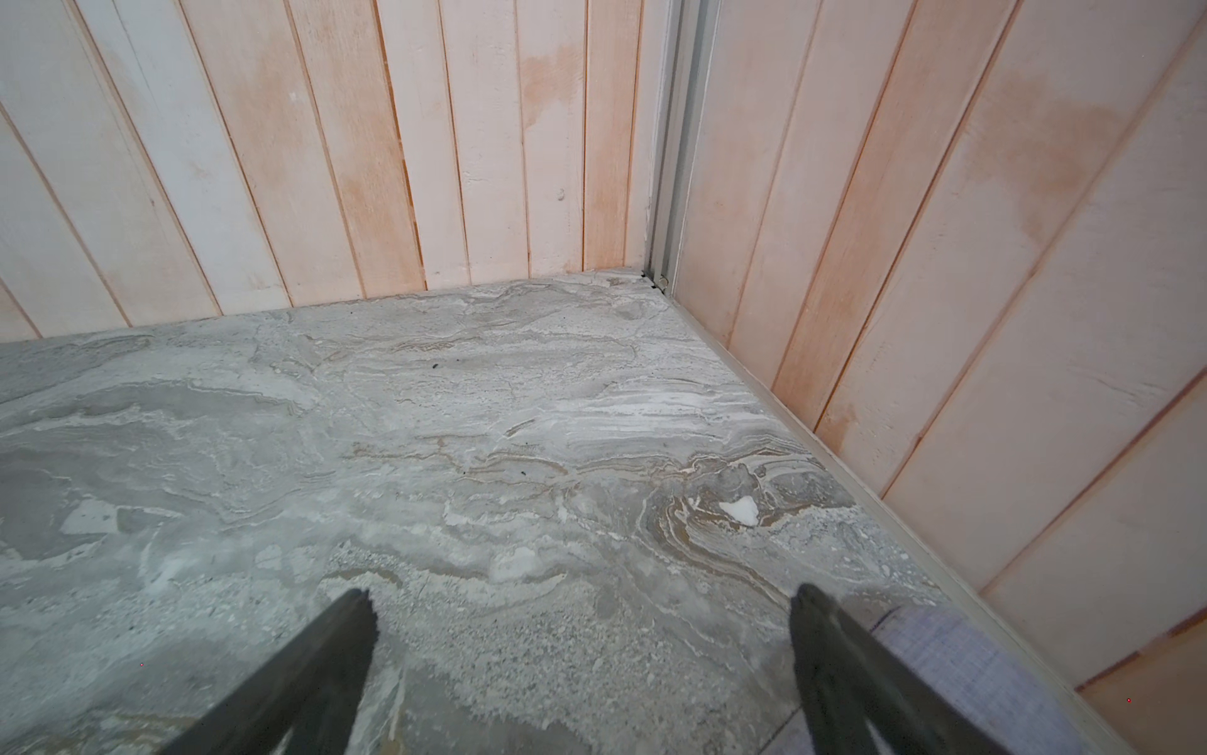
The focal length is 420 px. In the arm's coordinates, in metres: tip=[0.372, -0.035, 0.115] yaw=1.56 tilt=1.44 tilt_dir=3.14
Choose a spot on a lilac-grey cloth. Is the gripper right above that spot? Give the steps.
Lilac-grey cloth: at (967, 659)
Spot straight below the gripper: below the picture
Gap right in the picture ≈ 0.145 m
Gap up in the picture ≈ 0.022 m
Picture right, in the arm's axes = (cos(yaw), sin(yaw)) = (cos(1.56), sin(1.56)) = (0.011, 1.000)
Picture up, in the arm's axes = (-sin(yaw), cos(yaw)) = (-1.000, 0.011)
Move = gap right × picture right + gap up × picture up = 0.145 × (0.011, 1.000) + 0.022 × (-1.000, 0.011) = (-0.020, 0.145) m
New position = tip + move = (0.372, -0.035) + (-0.020, 0.145) = (0.352, 0.110) m
Distance to move = √((-0.020)² + 0.145²) = 0.146 m
Lined up (within 0.02 m)? 0.146 ≥ 0.02, so no
